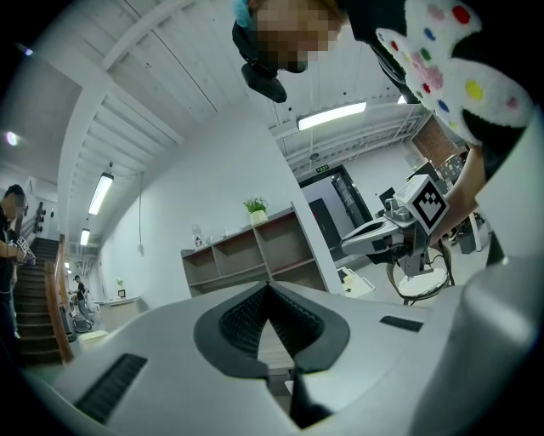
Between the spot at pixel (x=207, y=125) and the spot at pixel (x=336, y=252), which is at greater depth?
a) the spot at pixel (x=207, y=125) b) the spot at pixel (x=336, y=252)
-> b
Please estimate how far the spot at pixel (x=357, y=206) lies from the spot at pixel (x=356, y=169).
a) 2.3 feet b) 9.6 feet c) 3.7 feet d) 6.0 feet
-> c
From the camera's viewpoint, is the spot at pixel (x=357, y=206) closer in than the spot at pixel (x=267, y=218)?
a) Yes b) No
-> b
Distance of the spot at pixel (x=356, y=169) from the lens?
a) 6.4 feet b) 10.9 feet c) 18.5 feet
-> b
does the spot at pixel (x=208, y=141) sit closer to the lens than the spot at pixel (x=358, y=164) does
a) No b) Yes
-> b
